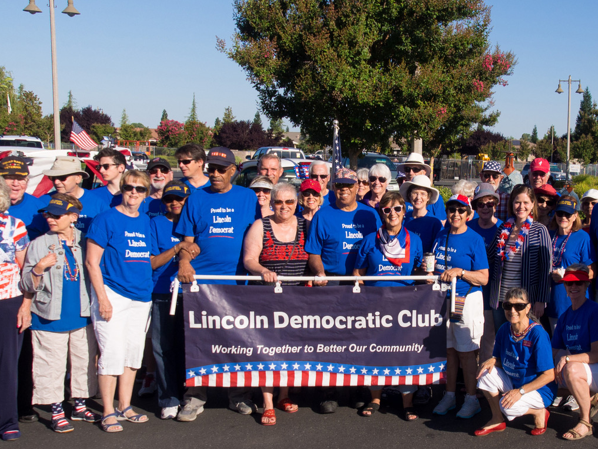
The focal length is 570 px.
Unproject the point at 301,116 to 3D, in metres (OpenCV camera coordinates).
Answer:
(0.09, -3.01, 15.96)

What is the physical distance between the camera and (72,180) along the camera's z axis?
5792 millimetres

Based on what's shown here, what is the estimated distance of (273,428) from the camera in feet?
15.6

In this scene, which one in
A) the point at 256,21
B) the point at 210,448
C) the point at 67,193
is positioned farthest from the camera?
the point at 256,21

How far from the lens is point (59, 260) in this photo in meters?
4.72

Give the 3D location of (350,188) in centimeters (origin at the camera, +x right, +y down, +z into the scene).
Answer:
(47, -33, 526)

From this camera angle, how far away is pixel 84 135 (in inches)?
725

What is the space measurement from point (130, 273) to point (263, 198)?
5.16 ft

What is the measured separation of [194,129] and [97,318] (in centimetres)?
5130

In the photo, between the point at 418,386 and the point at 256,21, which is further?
the point at 256,21

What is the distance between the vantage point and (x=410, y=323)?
4.87 metres

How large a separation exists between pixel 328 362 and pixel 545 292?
2.04m

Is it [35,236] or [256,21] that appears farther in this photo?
[256,21]

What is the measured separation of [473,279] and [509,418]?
1145mm

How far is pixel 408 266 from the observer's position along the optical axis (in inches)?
196

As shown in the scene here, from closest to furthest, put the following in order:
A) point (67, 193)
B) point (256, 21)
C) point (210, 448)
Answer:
point (210, 448) < point (67, 193) < point (256, 21)

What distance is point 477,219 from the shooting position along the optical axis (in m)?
5.68

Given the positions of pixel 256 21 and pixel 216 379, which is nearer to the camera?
pixel 216 379

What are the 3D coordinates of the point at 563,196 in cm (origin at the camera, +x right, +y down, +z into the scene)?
(252, -27, 534)

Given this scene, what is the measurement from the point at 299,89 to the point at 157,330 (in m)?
10.8

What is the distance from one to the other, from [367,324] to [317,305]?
46 centimetres

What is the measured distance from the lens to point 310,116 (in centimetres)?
1587

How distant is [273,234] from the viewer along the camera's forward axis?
5.08 meters
